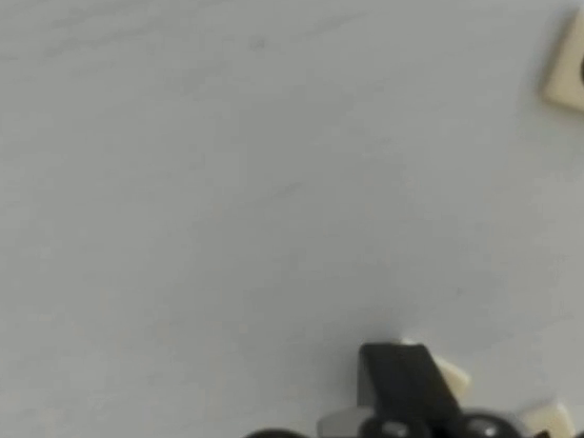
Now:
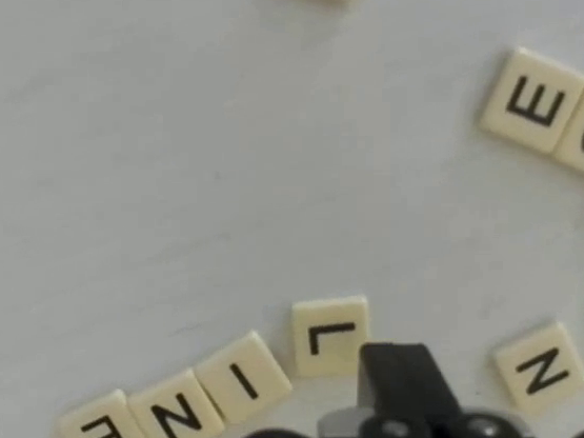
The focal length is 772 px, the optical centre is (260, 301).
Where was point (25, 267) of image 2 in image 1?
[252, 375]
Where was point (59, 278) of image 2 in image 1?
[285, 387]
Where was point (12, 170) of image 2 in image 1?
[252, 276]
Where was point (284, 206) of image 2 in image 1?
[527, 324]
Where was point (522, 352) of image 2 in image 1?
out of view
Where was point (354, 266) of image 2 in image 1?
out of view
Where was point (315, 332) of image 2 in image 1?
out of view
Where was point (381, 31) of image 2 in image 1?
out of view
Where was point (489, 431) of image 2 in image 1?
on the gripper
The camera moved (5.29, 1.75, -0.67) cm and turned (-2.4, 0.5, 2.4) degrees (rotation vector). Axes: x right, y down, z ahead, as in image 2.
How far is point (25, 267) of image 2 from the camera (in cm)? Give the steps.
Same point in image 1: (252, 375)
Lens distortion: small
Corrected for the turn = (252, 375) rotated by (2.4, -0.5, -2.4) degrees = (248, 343)
Disparity in x = 248 - 25 = 223 px
Pixels from centre = 248 - 260 = -12 px
Depth = (focal length · move right - pixels from centre · move ahead) / disparity = (772 · 5.29 - (-12) · (-0.67)) / 223 = (4083.88 - 8.04) / 223 = 4075.84 / 223 = 18.3 cm
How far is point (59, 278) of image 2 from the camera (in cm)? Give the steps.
Same point in image 1: (285, 387)
Lens distortion: small
Corrected for the turn = (285, 387) rotated by (2.4, -0.5, -2.4) degrees = (281, 353)
Disparity in x = 281 - 59 = 222 px
Pixels from centre = 281 - 260 = 21 px
Depth = (focal length · move right - pixels from centre · move ahead) / disparity = (772 · 5.29 - 21 · (-0.67)) / 222 = (4083.88 - (-14.07)) / 222 = 4097.95 / 222 = 18.5 cm
